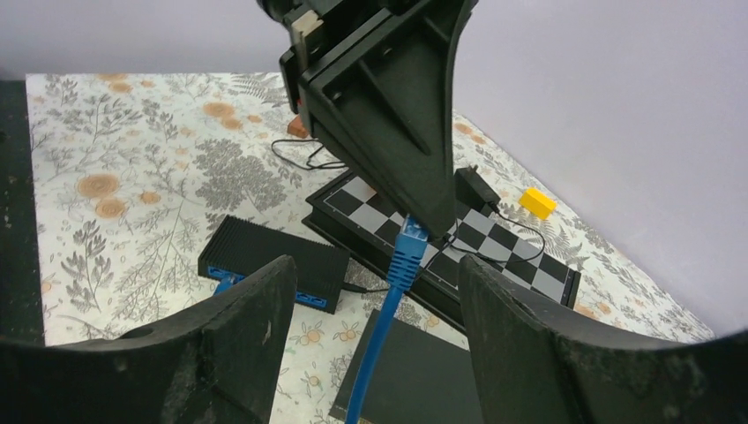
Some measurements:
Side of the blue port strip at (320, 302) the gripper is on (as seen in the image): right
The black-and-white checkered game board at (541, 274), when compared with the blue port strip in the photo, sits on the right.
